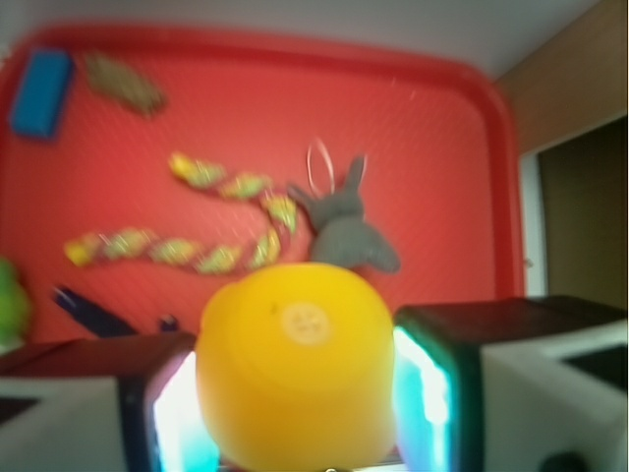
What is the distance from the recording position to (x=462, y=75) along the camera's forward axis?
26.8 cm

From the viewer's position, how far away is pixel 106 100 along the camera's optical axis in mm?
233

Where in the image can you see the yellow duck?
(295,364)

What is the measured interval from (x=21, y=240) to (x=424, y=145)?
1.043ft

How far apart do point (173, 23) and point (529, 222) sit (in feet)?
1.14

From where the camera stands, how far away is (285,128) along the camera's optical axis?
0.825 ft

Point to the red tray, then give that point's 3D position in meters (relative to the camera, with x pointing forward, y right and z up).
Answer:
(432, 147), at (0.271, 0.114, 0.079)

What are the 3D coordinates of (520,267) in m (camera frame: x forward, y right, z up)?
(0.260, 0.184, -0.023)

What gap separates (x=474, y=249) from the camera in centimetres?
26.9

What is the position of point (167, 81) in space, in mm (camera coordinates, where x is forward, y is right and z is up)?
(241, -100, 122)

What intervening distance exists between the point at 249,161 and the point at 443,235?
16.8 cm

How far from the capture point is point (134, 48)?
9.37 inches

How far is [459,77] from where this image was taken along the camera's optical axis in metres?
0.27

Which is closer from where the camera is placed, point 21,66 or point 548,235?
point 21,66

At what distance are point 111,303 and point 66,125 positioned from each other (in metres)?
0.14

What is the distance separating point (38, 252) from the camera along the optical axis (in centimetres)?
21.7

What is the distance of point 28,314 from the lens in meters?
0.21
